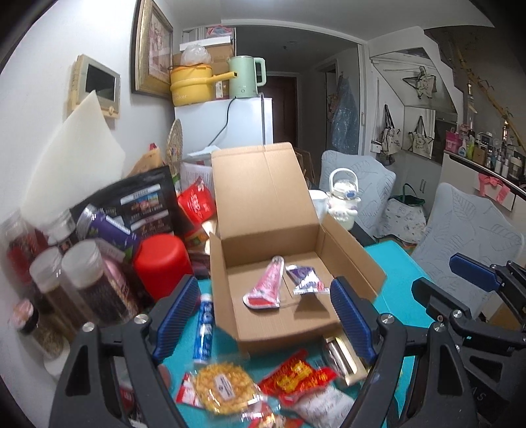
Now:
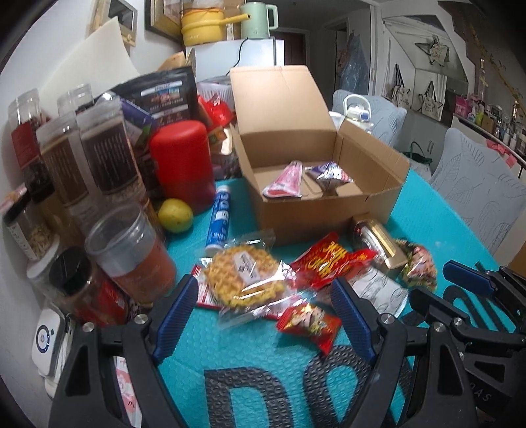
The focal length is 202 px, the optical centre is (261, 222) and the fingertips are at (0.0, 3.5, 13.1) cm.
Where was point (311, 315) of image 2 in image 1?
[274, 423]
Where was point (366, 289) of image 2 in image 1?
[321, 406]
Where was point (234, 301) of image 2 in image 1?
[216, 410]
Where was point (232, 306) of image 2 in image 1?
[215, 414]
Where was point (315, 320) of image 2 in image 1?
[276, 426]
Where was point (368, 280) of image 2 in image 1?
[325, 397]
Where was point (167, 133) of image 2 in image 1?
[149, 257]
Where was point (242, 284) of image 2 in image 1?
[222, 400]
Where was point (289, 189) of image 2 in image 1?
[268, 296]
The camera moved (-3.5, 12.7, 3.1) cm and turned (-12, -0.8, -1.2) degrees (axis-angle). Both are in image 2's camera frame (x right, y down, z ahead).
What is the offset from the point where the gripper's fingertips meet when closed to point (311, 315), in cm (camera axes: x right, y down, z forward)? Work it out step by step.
In image 1: (274, 423)
Lens distortion: large, but it has little effect on this depth
Without the rotation = (274, 423) rotated by (12, 0.8, 1.2) degrees = (271, 353)
Shift in x = 271 - 311 = -40 px
Pixels from centre = 271 - 261 = 10 px
Depth = (focal length × move right - pixels from centre × move ahead) / shift = (202 × (-3.5) - 10 × 3.1) / (-40) = (-707 - 31) / (-40) = -738 / (-40) = 18.4 cm
Right of the camera ≈ 5.1 cm
Down from the camera ≈ 9.3 cm
Offset = (right, down, depth) - fingertips = (5.1, 9.3, 18.4) - (0.0, 3.5, 13.1) = (5.1, 5.8, 5.3) cm
Is that point where the fingertips would close? no
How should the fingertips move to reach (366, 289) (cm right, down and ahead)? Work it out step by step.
In image 1: (321, 406)
Lens distortion: too large to triangulate
Estimated depth ≈ 18.2 cm
Right of the camera ≈ 11.0 cm
Down from the camera ≈ 7.0 cm
Offset = (right, down, depth) - fingertips = (11.0, 7.0, 18.2) - (0.0, 3.5, 13.1) = (11.0, 3.5, 5.1) cm
Is that point where the fingertips would close? no
